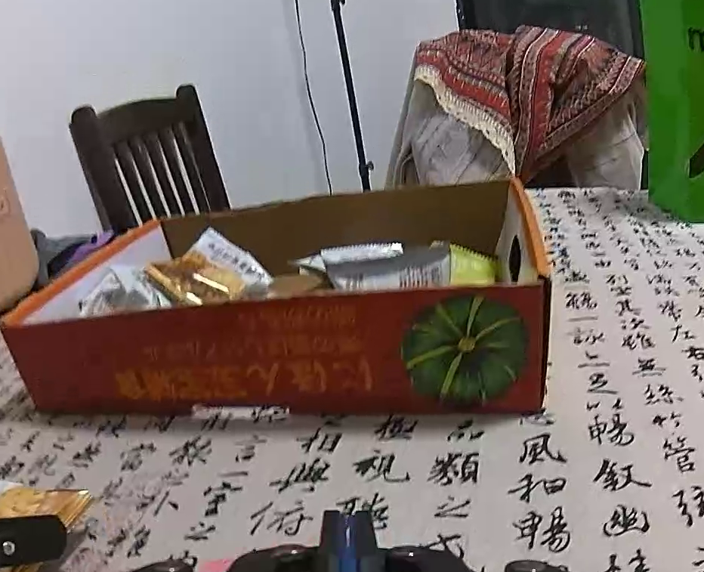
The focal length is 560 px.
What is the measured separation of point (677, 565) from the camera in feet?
0.523

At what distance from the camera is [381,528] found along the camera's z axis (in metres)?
0.206

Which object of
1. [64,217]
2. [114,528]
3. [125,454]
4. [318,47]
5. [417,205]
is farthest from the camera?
[318,47]

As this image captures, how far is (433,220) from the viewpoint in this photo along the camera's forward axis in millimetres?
461

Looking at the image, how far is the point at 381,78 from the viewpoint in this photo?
1796 mm

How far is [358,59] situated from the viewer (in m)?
1.769

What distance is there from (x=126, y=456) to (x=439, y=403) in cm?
17.0

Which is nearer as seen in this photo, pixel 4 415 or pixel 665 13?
pixel 4 415

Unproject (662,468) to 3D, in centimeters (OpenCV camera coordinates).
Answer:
(13.6, 7.3, 20.8)

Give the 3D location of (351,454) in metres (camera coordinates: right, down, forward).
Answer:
(0.000, 0.078, 0.254)

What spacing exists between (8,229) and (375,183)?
4.660 feet

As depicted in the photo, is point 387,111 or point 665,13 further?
point 387,111

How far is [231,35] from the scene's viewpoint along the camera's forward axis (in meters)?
1.527

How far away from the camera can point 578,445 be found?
23.4 cm

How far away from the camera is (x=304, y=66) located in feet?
6.167

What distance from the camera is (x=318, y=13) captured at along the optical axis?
5.631 feet

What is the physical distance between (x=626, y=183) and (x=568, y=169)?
0.140 meters

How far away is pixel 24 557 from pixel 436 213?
1.268 ft

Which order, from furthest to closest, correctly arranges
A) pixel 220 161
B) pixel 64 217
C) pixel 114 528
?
pixel 220 161 > pixel 64 217 > pixel 114 528

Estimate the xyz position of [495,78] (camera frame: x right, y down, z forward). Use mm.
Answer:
(304, -457, 1128)

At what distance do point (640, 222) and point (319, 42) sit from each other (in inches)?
58.57

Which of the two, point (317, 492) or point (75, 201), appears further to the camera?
point (75, 201)

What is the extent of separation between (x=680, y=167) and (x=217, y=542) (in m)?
0.557
